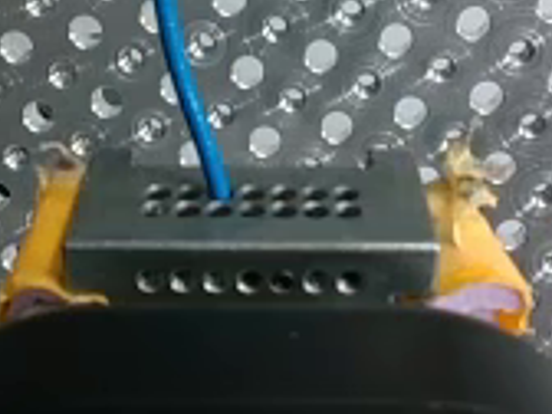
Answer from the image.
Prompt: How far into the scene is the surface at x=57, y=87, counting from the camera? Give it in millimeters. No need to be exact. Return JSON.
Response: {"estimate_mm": 267}

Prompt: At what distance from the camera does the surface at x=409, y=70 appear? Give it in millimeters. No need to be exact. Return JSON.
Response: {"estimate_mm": 258}

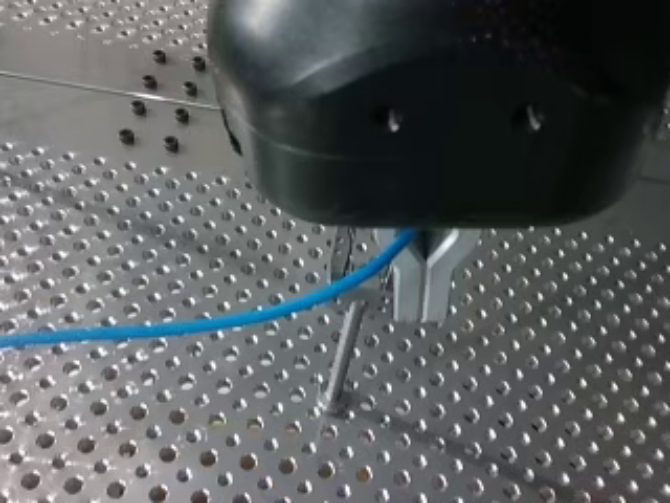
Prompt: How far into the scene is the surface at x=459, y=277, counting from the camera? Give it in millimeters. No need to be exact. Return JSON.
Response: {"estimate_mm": 417}

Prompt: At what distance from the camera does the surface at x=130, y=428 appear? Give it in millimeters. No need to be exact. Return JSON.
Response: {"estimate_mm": 332}

